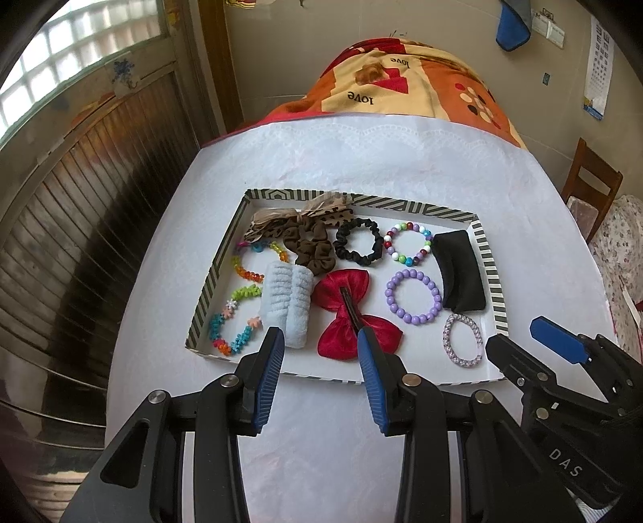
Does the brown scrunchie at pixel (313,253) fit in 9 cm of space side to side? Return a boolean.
true

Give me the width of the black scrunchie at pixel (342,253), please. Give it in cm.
5.9 cm

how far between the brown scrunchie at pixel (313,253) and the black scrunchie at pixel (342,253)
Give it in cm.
3.5 cm

